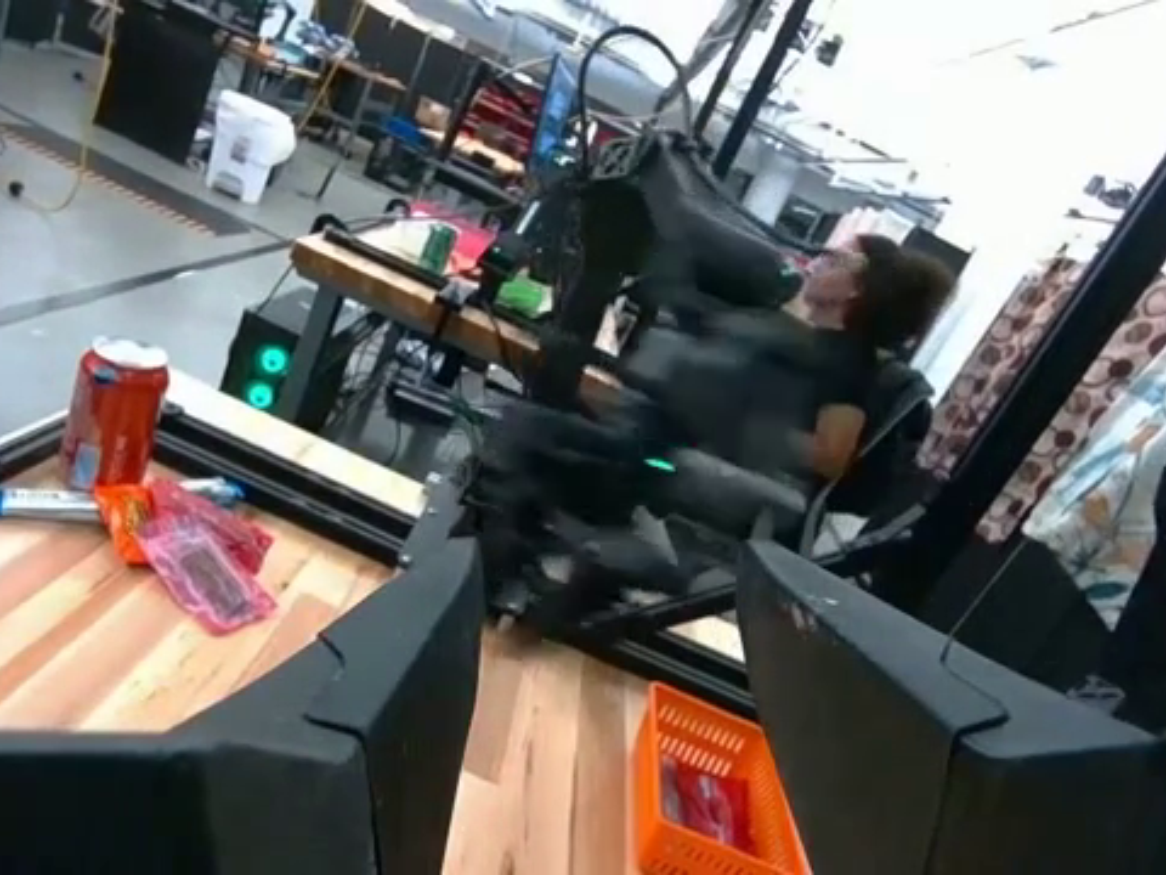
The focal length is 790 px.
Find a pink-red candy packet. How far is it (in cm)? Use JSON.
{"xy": [210, 584], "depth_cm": 61.0}
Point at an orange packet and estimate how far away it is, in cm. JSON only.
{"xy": [122, 499], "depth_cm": 63.0}
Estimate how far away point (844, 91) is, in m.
4.743
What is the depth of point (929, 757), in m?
0.064
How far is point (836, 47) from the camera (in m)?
4.682
